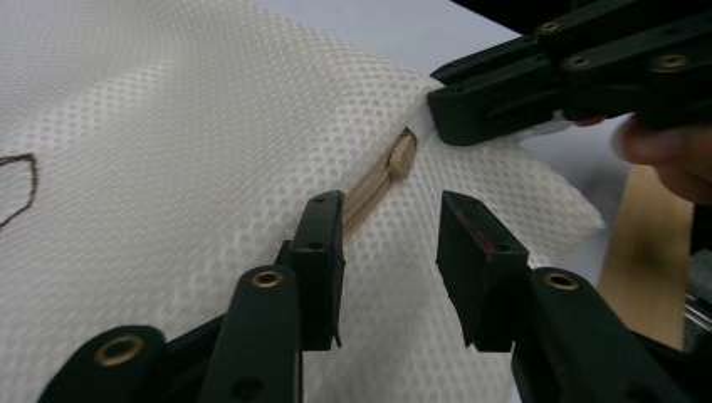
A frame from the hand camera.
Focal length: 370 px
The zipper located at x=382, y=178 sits 5.4 in from the camera.
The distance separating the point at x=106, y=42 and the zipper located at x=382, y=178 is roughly 6.9 in.
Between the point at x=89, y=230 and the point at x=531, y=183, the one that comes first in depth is the point at x=89, y=230.
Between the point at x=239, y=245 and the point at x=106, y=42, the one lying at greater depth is the point at x=106, y=42.
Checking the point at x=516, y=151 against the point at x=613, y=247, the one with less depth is the point at x=516, y=151.
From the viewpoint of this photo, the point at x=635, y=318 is 6.2 in away.
